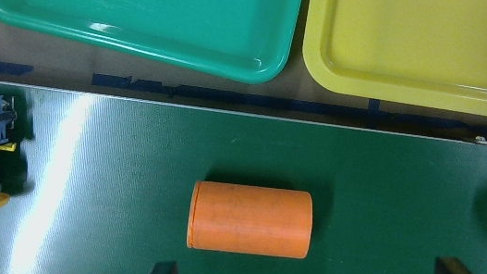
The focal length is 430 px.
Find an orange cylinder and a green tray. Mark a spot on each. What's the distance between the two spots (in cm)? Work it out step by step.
Orange cylinder: pixel (249, 218), depth ≈ 28.3 cm
Green tray: pixel (39, 14), depth ≈ 34.9 cm
Difference across the image ≈ 23.1 cm
Depth difference = 34.9 − 28.3 = 6.6 cm
Total distance = √(difference across the image² + depth difference²) = √(23.1² + 6.6²) = 24.0 cm
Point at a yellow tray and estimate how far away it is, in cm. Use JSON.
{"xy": [344, 73], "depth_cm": 36.3}
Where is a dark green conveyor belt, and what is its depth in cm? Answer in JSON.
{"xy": [390, 171], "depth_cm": 32.0}
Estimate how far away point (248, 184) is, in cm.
31.7
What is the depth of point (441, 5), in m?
0.38
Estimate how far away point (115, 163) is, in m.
0.31
